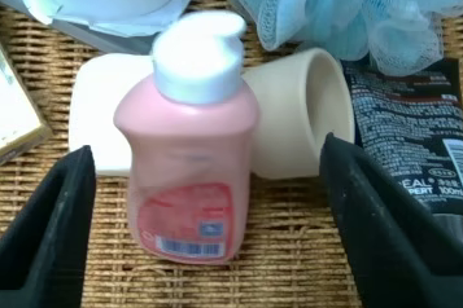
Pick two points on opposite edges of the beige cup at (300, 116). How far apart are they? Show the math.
True size ≈ 5.1 cm
Endpoints: (295, 54), (305, 176)
Size in pixels = √((305 - 295)² + (176 - 54)²) = 122 px
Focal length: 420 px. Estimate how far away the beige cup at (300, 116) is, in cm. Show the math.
Distance from the camera = focal length · true size / size in pixels = 420 · 5.1 / 122 = 17.6 cm
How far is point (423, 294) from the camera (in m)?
0.071
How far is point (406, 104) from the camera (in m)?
0.212
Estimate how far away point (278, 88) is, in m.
0.169
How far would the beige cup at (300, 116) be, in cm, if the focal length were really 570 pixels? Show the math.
Distance from the camera = focal length · true size / size in pixels = 570 · 5.1 / 122 = 23.8 cm
